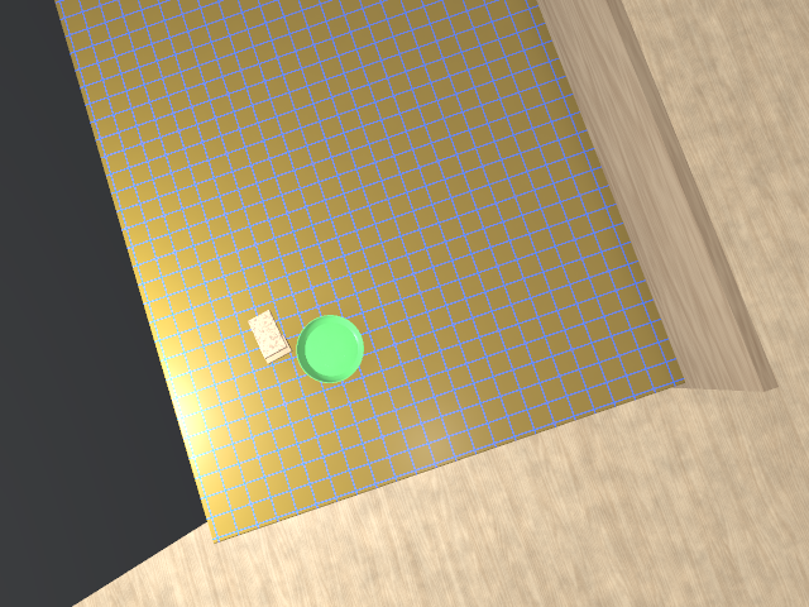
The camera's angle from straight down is 7°.
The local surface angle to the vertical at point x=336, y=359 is 90°.
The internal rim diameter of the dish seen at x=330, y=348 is 12 cm.
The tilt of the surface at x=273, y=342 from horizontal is 12°.
